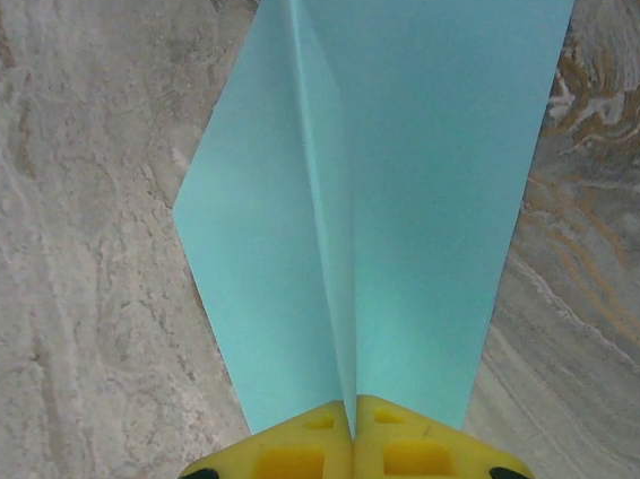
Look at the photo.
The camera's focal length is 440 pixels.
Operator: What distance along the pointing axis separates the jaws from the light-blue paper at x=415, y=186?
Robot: Approx. 4.5 centimeters.
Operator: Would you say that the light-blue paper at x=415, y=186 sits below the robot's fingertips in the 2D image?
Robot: No.
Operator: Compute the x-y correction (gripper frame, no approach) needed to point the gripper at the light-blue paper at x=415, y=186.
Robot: 1.7 centimeters to the right, 3.8 centimeters up.
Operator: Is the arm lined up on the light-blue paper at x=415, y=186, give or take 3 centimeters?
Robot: no
